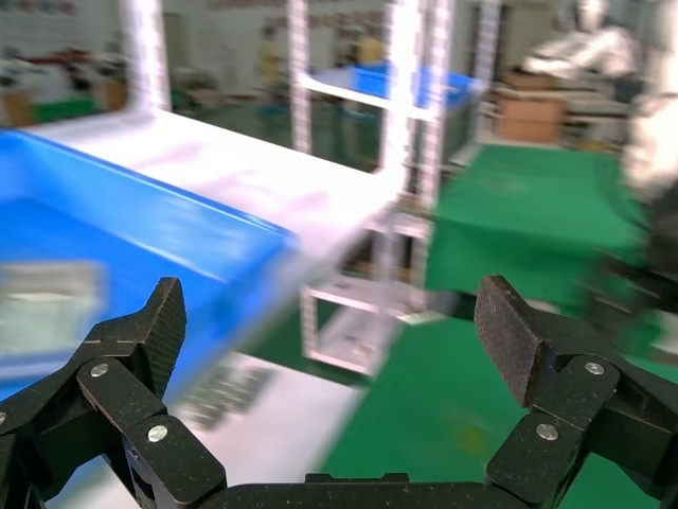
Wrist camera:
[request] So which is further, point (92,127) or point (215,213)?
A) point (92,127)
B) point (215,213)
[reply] A
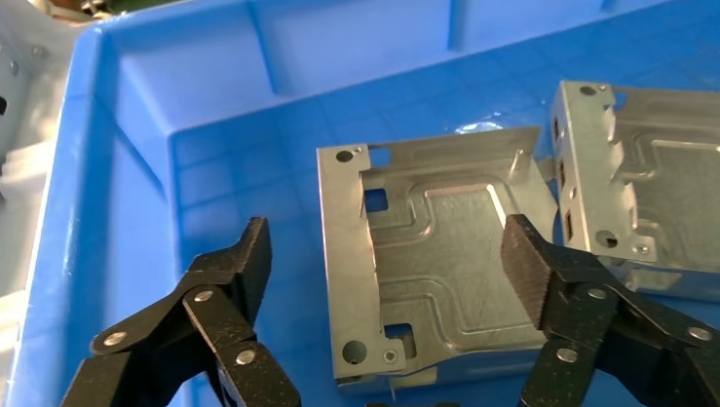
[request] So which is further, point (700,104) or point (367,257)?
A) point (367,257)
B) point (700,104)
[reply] B
